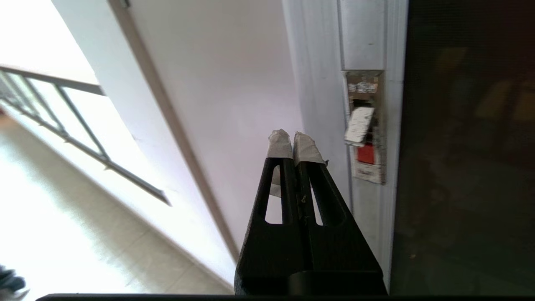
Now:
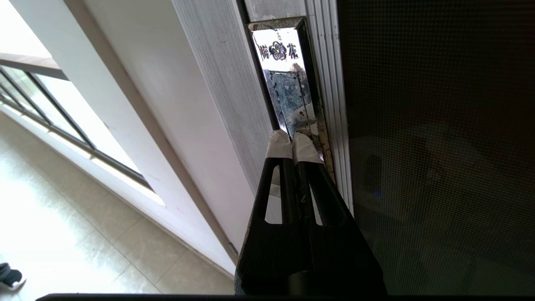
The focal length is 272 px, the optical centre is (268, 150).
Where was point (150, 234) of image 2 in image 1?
[157, 247]
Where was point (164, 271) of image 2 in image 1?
[169, 285]
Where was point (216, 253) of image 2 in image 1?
[224, 267]
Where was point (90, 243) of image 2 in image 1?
[97, 253]
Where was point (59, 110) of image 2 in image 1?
[80, 122]
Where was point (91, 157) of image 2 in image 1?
[105, 168]
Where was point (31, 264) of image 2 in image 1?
[36, 272]
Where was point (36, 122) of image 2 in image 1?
[53, 132]
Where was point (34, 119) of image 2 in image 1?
[52, 130]
